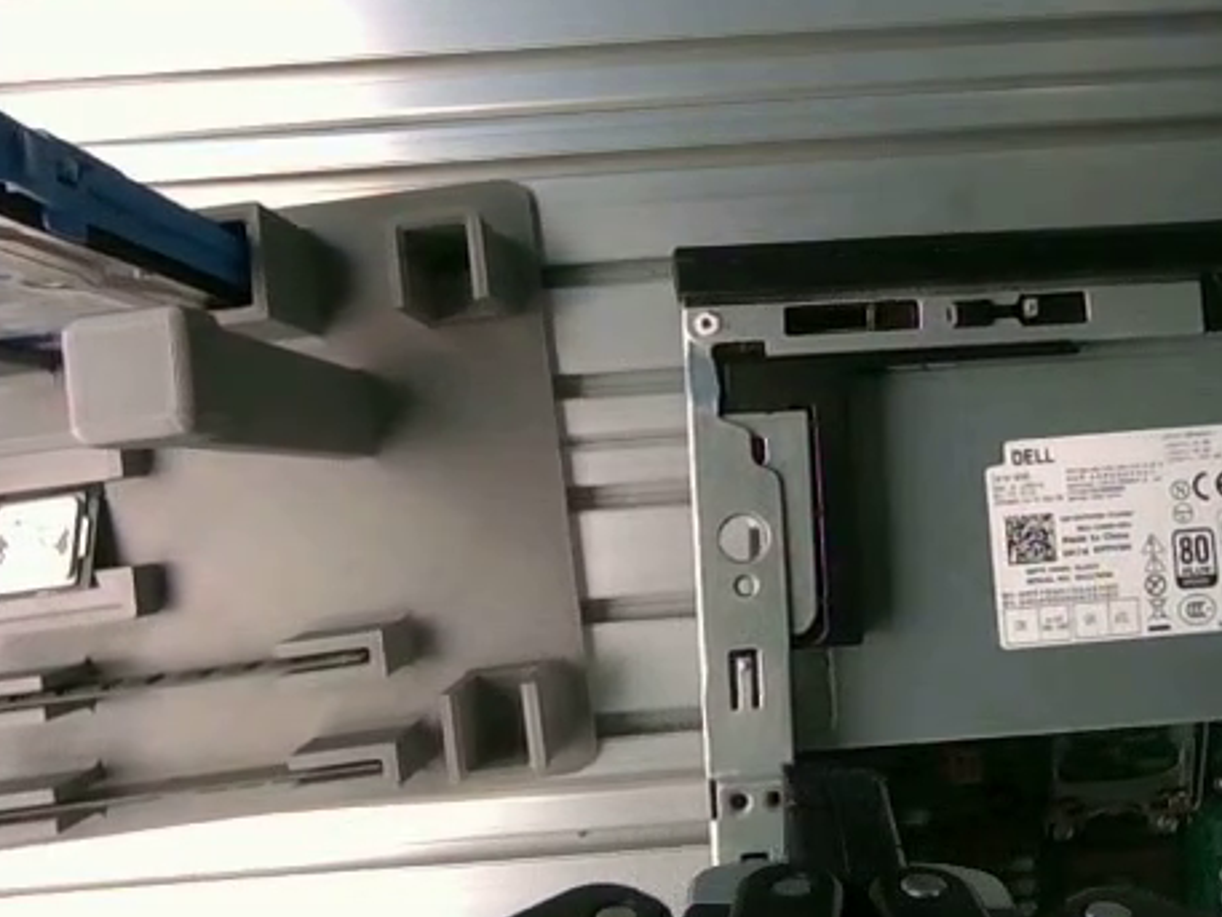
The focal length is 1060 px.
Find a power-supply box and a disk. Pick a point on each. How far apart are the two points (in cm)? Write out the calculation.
Power-supply box: at (1116, 533), depth ~ 21.8 cm
Disk: at (6, 247), depth ~ 24.7 cm
Difference in the image plane ~ 25.9 cm
Depth difference = 24.7 - 21.8 = 2.9 cm
Distance = sqrt(difference in the image plane**2 + depth difference**2) = sqrt(25.9**2 + 2.9**2) = 26.1 cm
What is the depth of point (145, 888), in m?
0.362
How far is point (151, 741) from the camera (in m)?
0.357
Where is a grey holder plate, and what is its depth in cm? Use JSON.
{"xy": [263, 533], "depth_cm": 36.1}
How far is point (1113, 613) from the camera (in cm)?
21.7
